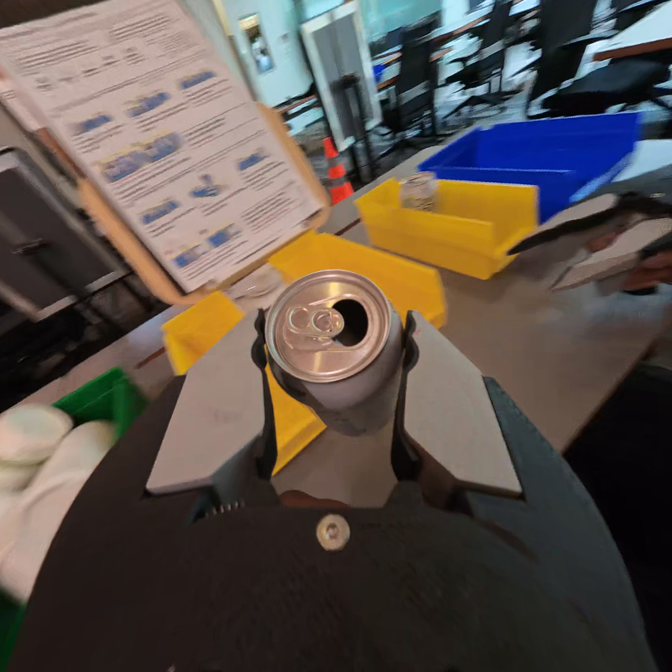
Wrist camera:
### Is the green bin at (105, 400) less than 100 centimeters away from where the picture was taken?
yep

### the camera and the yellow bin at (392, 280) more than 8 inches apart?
yep

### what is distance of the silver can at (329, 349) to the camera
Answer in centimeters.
Close to 11.9 centimeters.

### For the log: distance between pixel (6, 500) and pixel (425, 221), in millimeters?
Approximately 626 millimeters.

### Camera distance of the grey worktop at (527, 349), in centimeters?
Maybe 34.3 centimeters.

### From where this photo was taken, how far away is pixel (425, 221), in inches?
17.6 inches, roughly.

